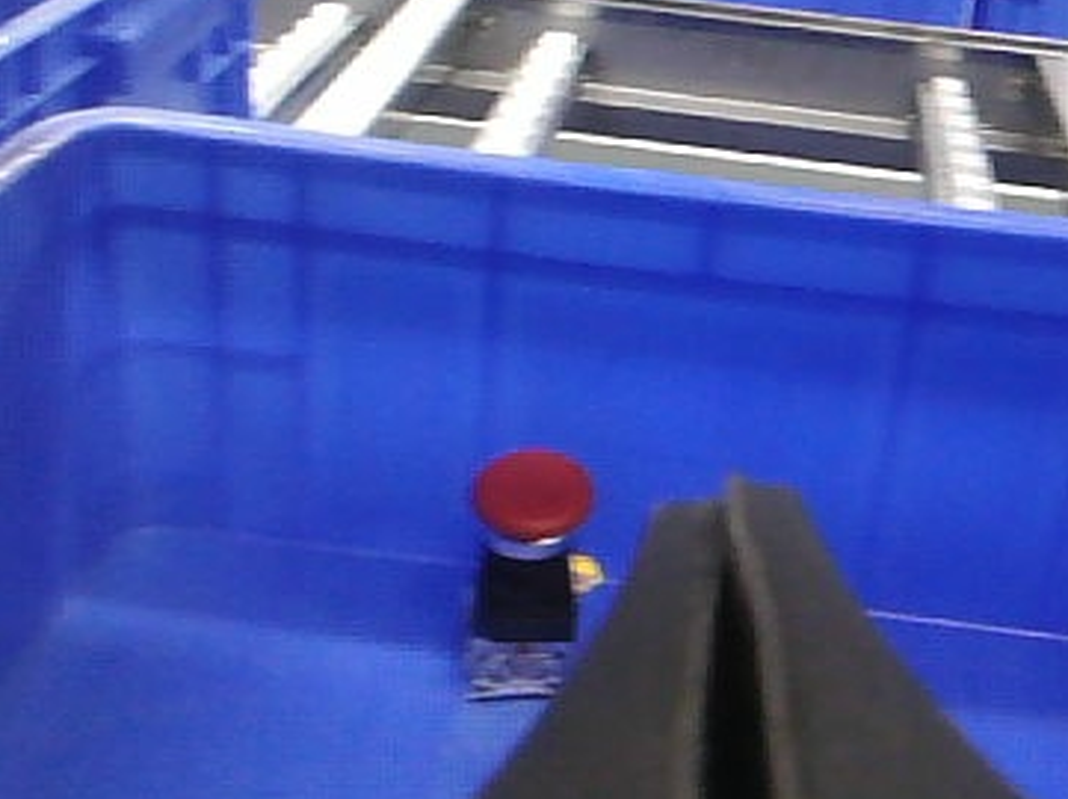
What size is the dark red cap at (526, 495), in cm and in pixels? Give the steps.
Physical size ~ 3.6 cm
Opposite edges: (474, 495), (593, 495)
Size in the image = 593 - 474 = 119 px
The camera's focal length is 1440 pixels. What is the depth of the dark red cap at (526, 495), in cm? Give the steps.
Depth = focal length * physical size / size in the image = 1440 * 3.6 / 119 = 43.6 cm
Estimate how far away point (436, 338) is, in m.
0.478
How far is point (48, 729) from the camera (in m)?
0.434
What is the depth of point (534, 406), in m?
0.486
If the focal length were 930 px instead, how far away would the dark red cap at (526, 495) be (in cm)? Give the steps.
Depth = focal length * physical size / size in the image = 930 * 3.6 / 119 = 28.1 cm
